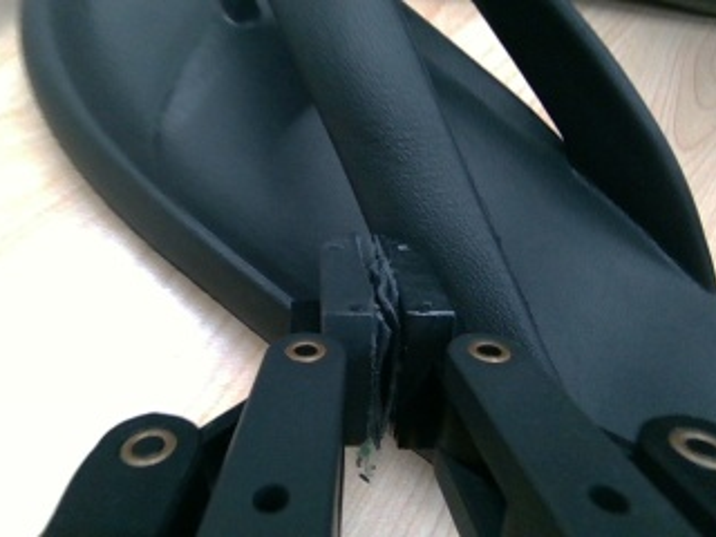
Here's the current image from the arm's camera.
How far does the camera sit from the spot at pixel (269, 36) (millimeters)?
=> About 162 millimeters
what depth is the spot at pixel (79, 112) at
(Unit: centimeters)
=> About 12.8 centimeters
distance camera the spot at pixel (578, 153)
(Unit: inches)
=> About 6.8 inches
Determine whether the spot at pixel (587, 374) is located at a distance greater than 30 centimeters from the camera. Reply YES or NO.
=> NO
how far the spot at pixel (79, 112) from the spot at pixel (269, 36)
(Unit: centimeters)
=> About 6.8 centimeters
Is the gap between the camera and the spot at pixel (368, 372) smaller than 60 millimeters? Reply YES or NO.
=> NO
